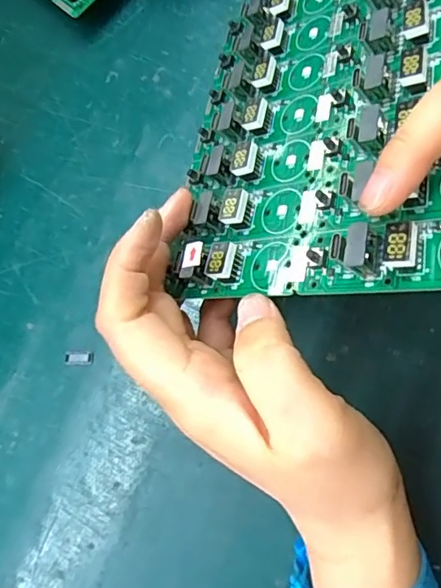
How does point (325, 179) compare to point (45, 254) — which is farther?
point (45, 254)

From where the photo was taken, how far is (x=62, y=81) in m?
0.311

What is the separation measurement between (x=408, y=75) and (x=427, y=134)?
3.7cm

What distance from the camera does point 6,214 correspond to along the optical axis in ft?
1.015

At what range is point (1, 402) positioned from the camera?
0.297m

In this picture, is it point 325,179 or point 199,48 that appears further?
point 199,48

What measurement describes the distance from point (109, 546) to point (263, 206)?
0.185m

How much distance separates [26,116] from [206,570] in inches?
10.25

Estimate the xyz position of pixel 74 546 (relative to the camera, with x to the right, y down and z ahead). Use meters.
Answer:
(-0.066, 0.116, 0.284)

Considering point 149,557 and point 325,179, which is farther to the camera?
point 149,557

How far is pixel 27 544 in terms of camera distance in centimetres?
28.6

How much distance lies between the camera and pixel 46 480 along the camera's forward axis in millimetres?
289

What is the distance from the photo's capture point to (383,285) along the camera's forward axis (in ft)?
0.498

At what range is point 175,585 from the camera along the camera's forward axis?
0.902 ft

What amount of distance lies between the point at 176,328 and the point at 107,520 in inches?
5.38

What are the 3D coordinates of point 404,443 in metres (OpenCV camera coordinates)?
(0.092, 0.071, 0.261)

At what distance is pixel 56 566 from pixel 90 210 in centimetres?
17.4

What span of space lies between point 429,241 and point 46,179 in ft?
0.764

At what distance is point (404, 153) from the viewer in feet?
0.443

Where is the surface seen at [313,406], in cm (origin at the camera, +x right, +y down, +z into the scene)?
(2.8, 3.2, 15.7)

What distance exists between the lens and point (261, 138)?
20.8 cm
